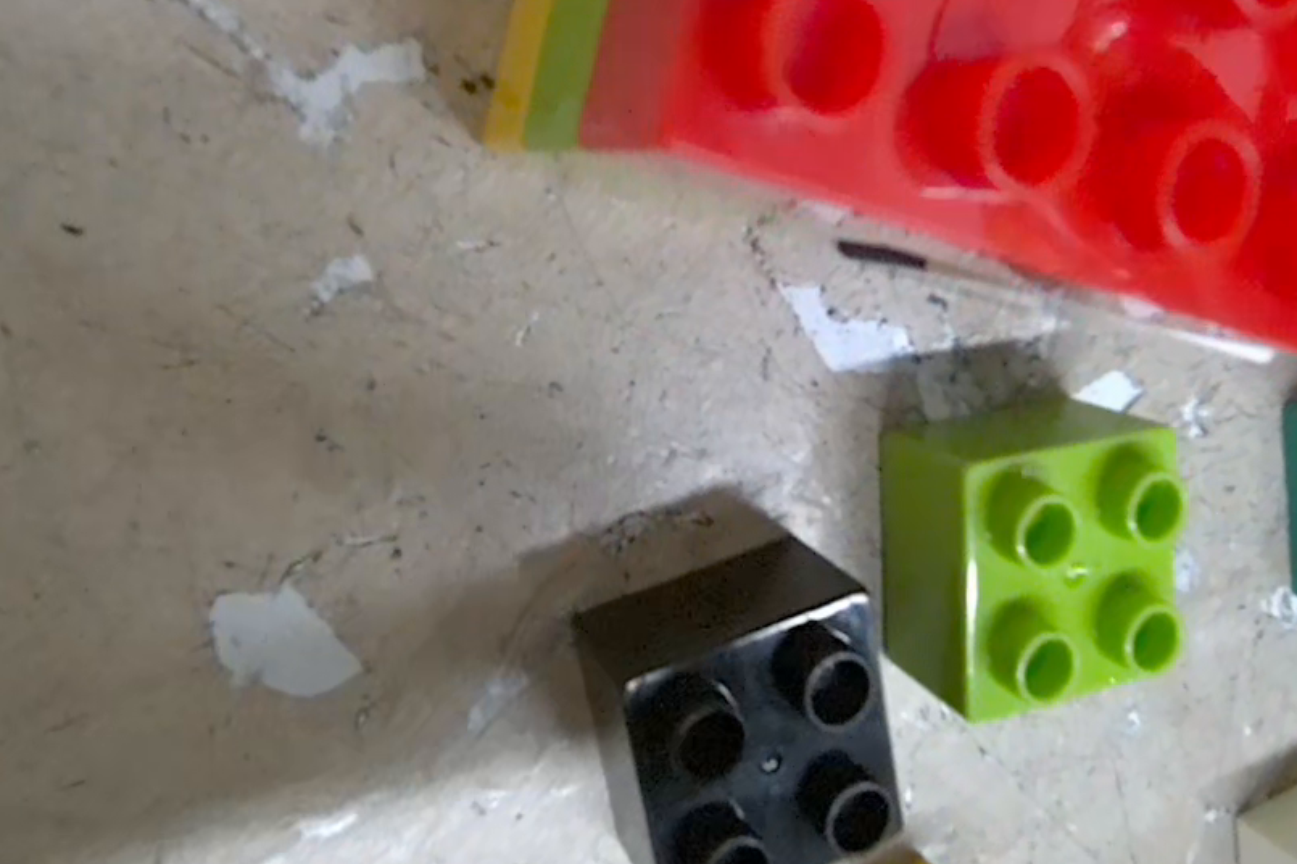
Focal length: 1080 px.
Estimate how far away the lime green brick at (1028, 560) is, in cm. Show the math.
Actual span ≈ 3.7 cm
Edges: (885, 564), (1173, 556)
Apparent span = √((1173 − 885)² + (564 − 556)²) = 288 px
Depth = focal length × actual span / apparent span = 1080 × 3.7 / 288 = 13.9 cm
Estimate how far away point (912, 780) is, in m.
0.159
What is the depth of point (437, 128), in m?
0.120
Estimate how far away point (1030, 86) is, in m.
0.074
